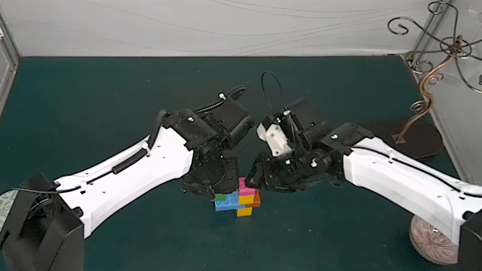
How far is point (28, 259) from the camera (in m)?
0.47
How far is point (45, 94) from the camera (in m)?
1.16
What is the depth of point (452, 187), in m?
0.50
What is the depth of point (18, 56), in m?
1.25
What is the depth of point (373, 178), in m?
0.57
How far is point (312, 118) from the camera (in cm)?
69.6
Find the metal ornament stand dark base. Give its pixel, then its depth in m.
(418, 132), 1.019 m
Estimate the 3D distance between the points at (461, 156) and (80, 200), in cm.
99.8
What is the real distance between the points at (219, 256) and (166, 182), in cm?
39.2
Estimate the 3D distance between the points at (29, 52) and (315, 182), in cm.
91.3
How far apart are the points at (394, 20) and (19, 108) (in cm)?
94.7
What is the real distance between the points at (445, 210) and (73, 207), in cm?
42.2
